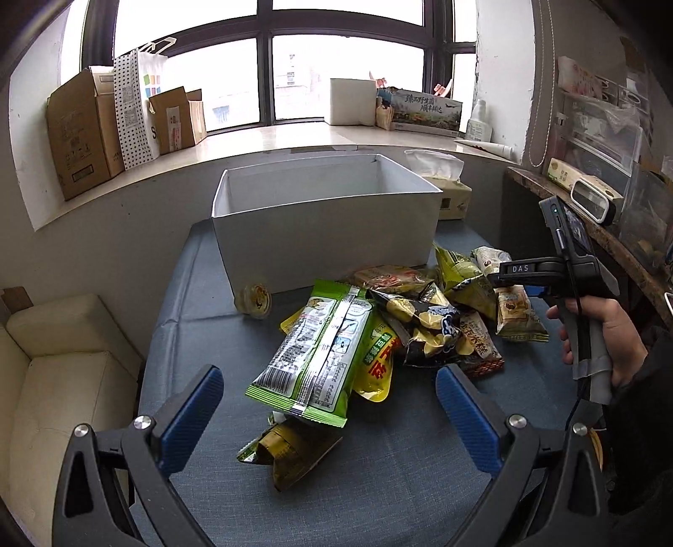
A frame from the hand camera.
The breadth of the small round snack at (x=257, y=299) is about 1.7 inches.
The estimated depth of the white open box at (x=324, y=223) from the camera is 11.2 inches.
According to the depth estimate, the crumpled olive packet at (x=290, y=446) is 6.5 inches from the camera.
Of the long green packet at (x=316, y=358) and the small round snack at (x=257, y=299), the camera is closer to the long green packet.
